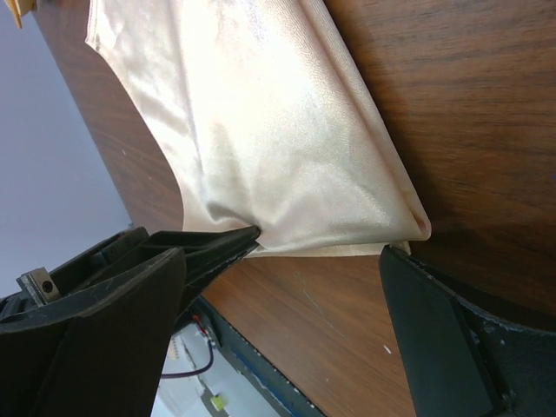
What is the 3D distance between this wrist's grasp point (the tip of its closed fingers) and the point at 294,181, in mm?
45

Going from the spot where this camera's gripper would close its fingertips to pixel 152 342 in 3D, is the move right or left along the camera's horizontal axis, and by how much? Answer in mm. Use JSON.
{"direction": "left", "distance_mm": 43}

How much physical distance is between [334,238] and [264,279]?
13.1cm

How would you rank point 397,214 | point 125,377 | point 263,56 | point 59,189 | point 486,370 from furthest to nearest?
1. point 59,189
2. point 263,56
3. point 397,214
4. point 125,377
5. point 486,370

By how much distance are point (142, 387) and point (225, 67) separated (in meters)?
0.15

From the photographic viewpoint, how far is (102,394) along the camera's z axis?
0.08 meters

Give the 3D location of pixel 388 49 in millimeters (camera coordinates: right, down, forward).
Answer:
(34, -53, 110)

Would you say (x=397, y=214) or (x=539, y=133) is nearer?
(x=539, y=133)

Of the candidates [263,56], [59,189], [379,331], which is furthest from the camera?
[59,189]

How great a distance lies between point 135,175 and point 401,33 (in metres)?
0.46

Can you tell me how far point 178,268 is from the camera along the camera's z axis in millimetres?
142

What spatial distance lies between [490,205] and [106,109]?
476mm

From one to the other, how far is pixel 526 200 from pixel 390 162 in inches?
1.75

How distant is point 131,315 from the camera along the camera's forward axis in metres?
0.10

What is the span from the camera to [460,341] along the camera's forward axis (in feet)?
0.27

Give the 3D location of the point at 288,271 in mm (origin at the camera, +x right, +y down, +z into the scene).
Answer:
(3, 41, 243)

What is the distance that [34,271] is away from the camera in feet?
0.55

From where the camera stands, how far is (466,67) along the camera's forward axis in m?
0.10

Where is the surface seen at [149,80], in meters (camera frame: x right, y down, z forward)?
(-0.109, -0.108, 0.273)

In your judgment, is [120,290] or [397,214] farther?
[397,214]

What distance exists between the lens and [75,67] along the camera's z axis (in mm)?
483

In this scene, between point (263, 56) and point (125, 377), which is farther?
point (263, 56)

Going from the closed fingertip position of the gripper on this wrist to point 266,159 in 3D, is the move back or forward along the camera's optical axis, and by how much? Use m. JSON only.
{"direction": "forward", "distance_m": 0.040}

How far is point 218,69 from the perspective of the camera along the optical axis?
187 mm

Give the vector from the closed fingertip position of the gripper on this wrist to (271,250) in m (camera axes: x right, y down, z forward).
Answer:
(-0.008, 0.007, 0.084)

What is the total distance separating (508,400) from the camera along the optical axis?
68 mm

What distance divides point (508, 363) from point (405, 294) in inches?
2.18
